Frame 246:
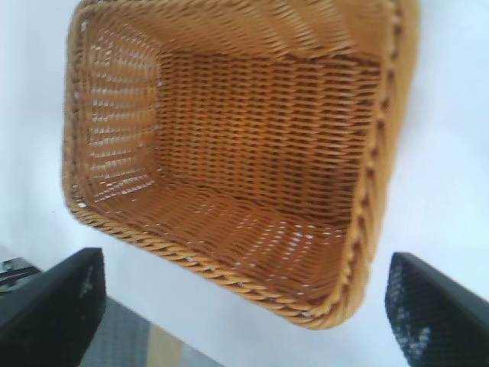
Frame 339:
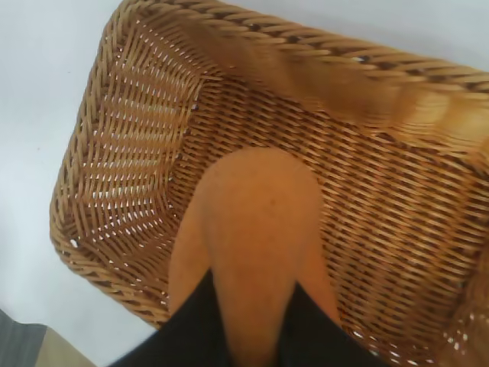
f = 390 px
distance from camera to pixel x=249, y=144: 28.4 centimetres
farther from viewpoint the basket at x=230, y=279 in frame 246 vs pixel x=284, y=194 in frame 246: pixel x=284, y=194 in frame 246
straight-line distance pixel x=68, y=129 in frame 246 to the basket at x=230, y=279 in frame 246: 19.6 centimetres
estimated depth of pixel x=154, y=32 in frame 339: 24.3 centimetres
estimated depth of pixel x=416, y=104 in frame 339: 19.3 centimetres
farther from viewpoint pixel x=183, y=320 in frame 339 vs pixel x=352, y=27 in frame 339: pixel x=352, y=27 in frame 339
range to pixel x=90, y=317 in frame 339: 34.9 centimetres
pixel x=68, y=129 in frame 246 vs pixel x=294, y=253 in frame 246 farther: pixel x=68, y=129 in frame 246
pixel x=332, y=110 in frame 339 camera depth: 25.2 centimetres
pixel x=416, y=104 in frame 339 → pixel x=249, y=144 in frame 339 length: 12.2 centimetres
